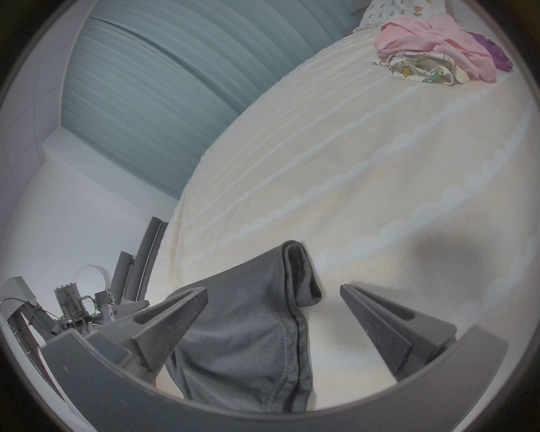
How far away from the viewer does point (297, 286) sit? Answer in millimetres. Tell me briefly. From where the picture was taken, point (297, 286) is about 119 millimetres away.
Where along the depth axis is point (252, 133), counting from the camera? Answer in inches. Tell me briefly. Point (252, 133) appears at a camera distance of 17.9 inches.
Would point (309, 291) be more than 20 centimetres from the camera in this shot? No
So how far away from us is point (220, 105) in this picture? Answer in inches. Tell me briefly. Point (220, 105) lies at roughly 45.9 inches from the camera.
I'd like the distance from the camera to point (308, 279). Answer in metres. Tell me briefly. The estimated depth of point (308, 279) from the camera is 0.115 metres.
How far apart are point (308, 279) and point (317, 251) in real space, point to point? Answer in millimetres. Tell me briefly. Between point (308, 279) and point (317, 251), the distance is 27 millimetres.
